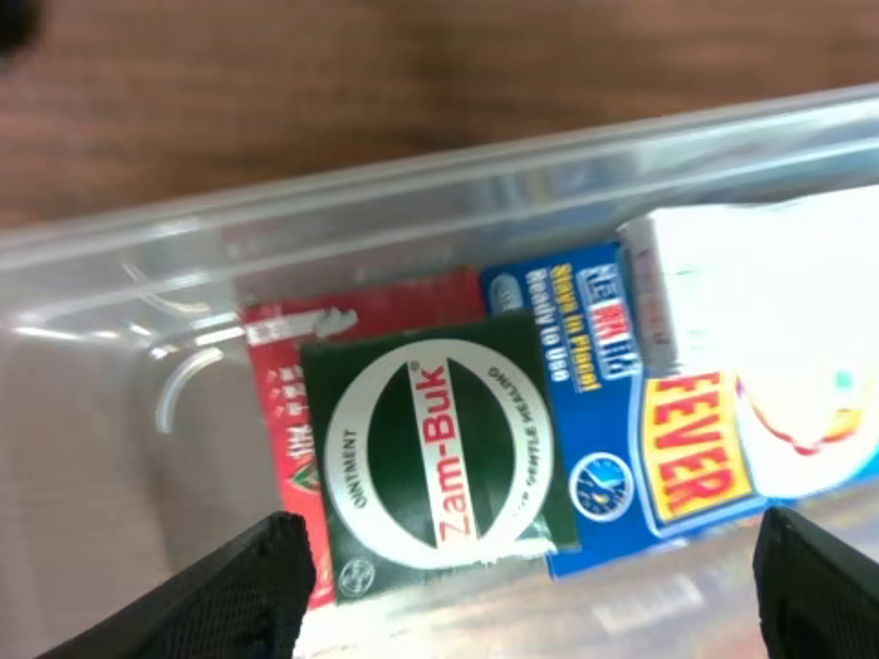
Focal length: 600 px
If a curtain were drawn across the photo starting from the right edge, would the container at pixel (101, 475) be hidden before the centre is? no
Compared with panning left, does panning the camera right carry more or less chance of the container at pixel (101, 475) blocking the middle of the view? less
